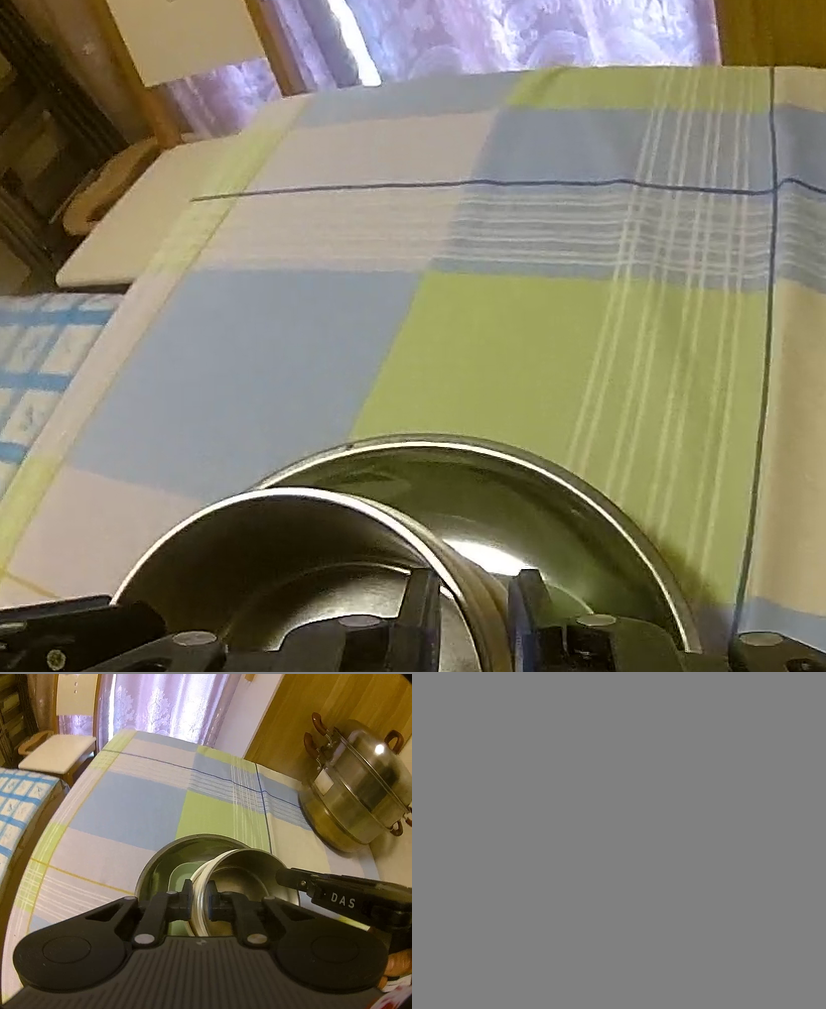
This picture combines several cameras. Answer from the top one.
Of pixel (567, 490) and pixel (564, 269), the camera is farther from pixel (564, 269).
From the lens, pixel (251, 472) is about 35.0 cm away.
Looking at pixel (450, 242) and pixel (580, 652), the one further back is pixel (450, 242).
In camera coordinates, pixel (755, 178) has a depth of 36.9 cm.
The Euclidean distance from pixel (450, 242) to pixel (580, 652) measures 33.0 cm.
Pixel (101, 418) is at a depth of 41.7 cm.
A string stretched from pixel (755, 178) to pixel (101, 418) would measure 39.0 cm.
